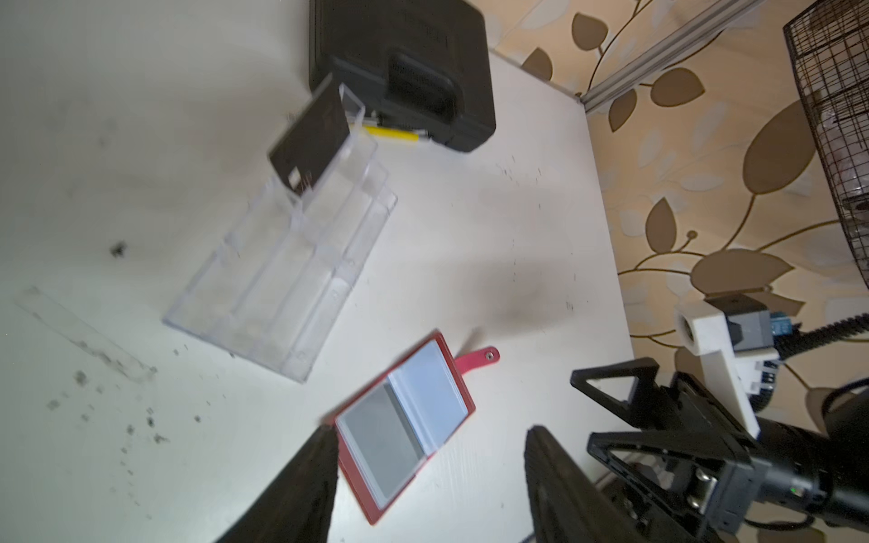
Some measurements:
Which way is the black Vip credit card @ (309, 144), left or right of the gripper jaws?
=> Left
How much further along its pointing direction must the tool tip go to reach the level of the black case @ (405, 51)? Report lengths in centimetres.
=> ~34.0 cm
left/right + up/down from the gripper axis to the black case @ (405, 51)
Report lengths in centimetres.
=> 3.1 cm to the left, 13.9 cm up
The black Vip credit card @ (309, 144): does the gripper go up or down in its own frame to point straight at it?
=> Up
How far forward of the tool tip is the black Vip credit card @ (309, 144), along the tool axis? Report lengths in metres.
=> ~0.175 m
